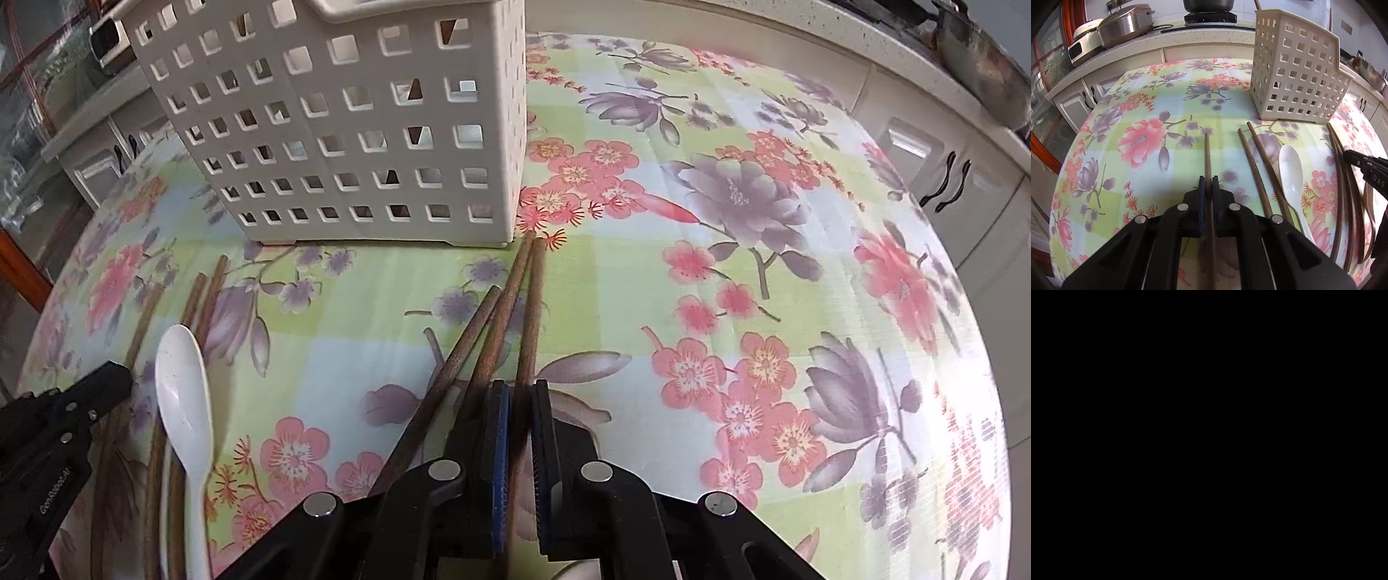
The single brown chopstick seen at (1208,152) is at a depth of 15.6 cm.
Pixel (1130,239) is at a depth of 5.2 cm.
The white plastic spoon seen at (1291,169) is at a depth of 11.9 cm.
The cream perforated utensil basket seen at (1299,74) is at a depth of 11.8 cm.
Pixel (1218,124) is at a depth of 18.1 cm.
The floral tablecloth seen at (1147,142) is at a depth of 16.7 cm.
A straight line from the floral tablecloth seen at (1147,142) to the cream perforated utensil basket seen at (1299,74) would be 20.6 cm long.
